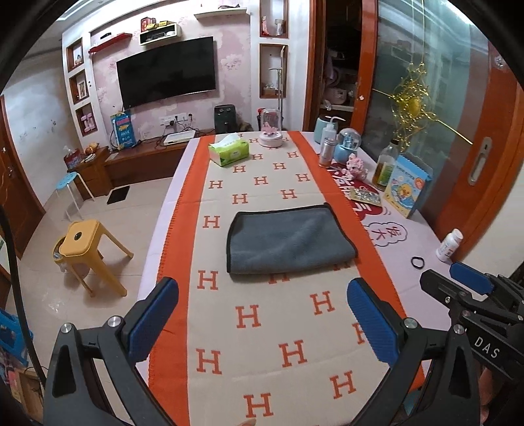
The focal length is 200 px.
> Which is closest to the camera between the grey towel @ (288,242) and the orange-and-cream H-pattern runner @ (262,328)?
The orange-and-cream H-pattern runner
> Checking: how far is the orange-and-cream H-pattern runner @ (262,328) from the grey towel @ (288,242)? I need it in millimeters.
200 mm
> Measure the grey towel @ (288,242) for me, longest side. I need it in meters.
0.295 m
